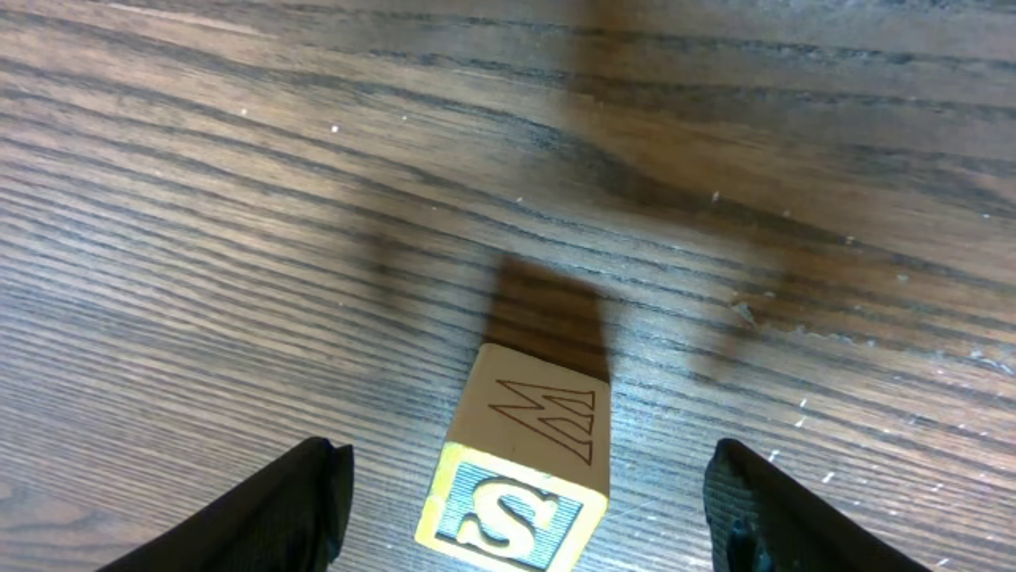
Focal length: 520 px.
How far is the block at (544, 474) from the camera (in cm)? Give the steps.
Real span ≈ 2.9 cm
Edges: (446, 441), (609, 496)
Span in the image = √((609 − 446)² + (496 − 441)²) = 172 px
Distance = focal length × real span ÷ span in the image = 520 × 2.9 ÷ 172 = 8.8 cm
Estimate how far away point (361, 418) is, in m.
0.13
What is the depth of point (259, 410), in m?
0.14
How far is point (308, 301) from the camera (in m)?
0.12
